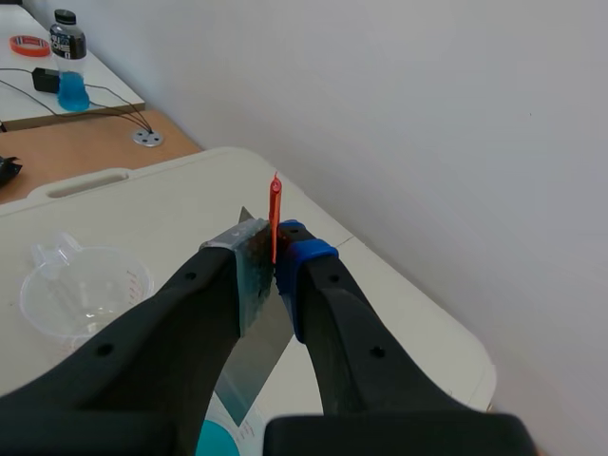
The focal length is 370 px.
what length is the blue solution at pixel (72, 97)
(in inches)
3.6 inches
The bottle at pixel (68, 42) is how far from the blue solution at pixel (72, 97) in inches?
5.8 inches
